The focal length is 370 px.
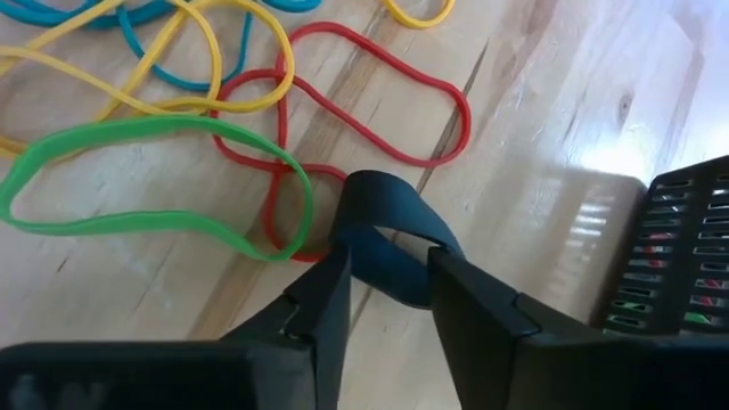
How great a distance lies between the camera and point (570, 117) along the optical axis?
165 mm

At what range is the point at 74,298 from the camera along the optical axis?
0.092 meters

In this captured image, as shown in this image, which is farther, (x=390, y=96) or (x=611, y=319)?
(x=611, y=319)

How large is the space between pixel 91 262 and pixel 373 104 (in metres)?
0.093

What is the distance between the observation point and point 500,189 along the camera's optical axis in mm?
148

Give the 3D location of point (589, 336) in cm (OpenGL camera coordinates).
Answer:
(3.9, -2.3, -6.4)

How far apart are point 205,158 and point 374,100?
0.057 meters

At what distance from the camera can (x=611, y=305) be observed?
0.539 feet

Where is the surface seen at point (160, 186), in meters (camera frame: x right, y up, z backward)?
(-0.054, 0.005, -0.100)

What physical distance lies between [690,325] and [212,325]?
6.38 inches

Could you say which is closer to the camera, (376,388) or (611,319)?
(376,388)

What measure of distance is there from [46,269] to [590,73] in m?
0.215

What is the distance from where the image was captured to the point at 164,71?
100 mm

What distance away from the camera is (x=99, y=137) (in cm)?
9.3

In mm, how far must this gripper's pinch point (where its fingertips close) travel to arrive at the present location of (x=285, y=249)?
34

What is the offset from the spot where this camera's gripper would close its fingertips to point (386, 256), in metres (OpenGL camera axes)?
(-0.003, 0.002, -0.007)

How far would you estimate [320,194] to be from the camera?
11.8 cm

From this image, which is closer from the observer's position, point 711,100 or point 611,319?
point 611,319

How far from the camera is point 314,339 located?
0.057 meters

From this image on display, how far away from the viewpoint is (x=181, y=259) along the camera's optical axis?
0.335ft

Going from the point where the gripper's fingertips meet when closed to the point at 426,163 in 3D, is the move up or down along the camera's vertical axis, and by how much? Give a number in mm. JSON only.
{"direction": "up", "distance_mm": 33}

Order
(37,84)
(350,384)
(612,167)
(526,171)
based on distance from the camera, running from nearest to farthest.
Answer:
(37,84) → (350,384) → (526,171) → (612,167)

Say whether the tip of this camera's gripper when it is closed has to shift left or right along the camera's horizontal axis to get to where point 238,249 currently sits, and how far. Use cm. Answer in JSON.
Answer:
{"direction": "left", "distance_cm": 4.6}

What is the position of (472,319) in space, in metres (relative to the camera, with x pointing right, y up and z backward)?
(0.023, -0.024, -0.077)

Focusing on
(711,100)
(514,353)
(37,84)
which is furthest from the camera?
(711,100)

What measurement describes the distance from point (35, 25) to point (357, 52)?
8.5 centimetres
